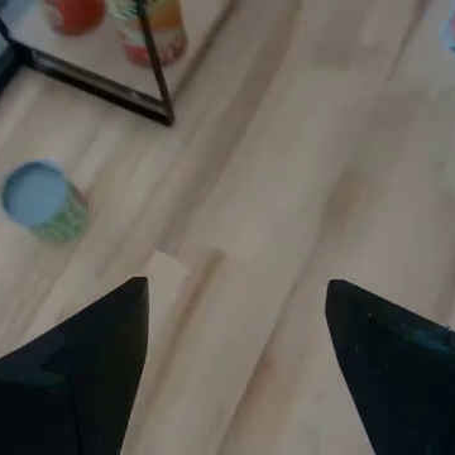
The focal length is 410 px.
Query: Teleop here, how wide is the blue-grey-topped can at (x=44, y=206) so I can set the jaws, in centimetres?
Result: Approx. 5.8 cm.
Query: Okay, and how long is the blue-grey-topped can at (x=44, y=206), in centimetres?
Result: Approx. 8.5 cm.
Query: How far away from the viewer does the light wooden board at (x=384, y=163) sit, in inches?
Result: Approx. 16.5 in.
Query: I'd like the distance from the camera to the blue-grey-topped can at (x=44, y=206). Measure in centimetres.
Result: Approx. 37.0 cm.
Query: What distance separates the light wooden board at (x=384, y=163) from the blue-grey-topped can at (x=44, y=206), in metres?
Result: Approx. 0.336 m.
